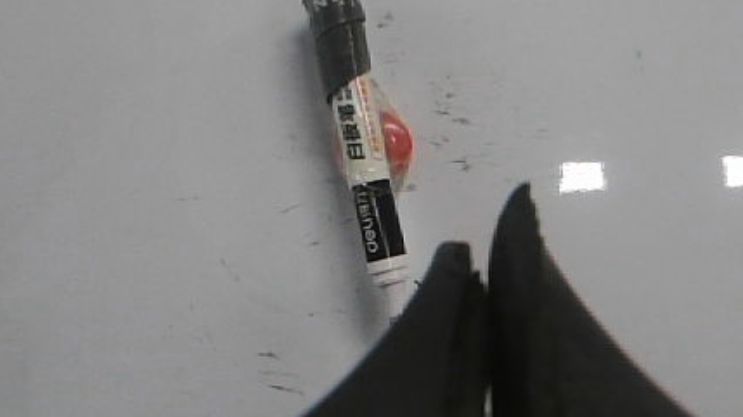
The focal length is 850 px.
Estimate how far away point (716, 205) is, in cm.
33.0
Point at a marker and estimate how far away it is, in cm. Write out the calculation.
Pixel: (333, 7)
Opposite edges: (340, 149), (385, 138)
Size in the image = √((385 - 340)² + (149 - 138)²) = 46 px
Actual size ≈ 1.7 cm
Depth = focal length × actual size / size in the image = 850 × 1.7 / 46 = 31.4 cm
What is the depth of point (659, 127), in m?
0.336
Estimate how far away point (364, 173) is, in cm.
30.7
